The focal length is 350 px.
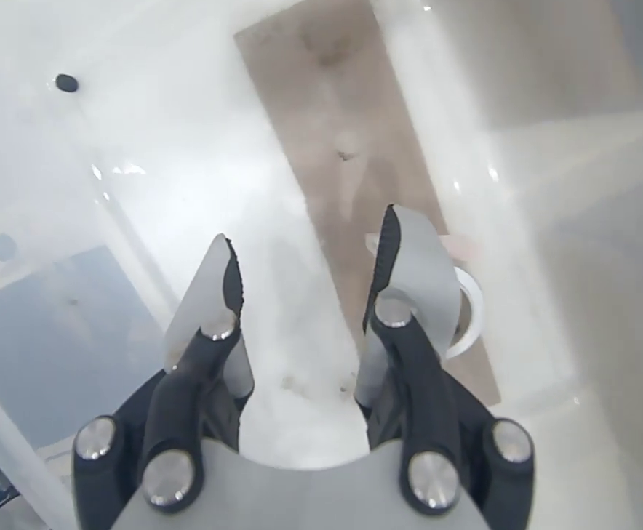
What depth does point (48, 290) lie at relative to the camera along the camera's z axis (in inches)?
7.21

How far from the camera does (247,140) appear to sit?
15.5cm

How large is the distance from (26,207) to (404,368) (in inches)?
7.98

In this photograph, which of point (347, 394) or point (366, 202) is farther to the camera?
point (347, 394)

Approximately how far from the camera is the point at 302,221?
0.165 meters

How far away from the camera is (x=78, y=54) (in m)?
0.146

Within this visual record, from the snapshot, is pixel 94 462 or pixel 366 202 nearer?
pixel 94 462

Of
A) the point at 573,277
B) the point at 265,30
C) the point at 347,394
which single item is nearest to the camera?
the point at 265,30

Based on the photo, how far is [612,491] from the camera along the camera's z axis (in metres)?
0.203

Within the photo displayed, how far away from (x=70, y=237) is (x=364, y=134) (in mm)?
158

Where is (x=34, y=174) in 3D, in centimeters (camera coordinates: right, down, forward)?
(-14.6, -4.6, 16.4)

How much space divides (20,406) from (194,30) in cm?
24.6

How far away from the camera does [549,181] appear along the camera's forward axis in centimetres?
15.4

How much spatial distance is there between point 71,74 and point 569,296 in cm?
25.9

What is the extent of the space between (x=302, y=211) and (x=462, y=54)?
0.311ft

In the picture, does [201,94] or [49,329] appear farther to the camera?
[49,329]

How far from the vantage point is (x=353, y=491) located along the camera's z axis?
0.060m

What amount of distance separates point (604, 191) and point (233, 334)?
17.2 centimetres

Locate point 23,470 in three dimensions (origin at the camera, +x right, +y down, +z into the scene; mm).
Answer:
(-205, 143, 226)

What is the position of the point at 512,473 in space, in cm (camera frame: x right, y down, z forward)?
(3.5, 3.8, 6.5)

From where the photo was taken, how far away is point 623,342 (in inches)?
6.85

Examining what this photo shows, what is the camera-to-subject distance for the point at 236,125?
153 millimetres

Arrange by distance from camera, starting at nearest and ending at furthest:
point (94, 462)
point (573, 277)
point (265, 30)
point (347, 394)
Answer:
1. point (94, 462)
2. point (265, 30)
3. point (573, 277)
4. point (347, 394)
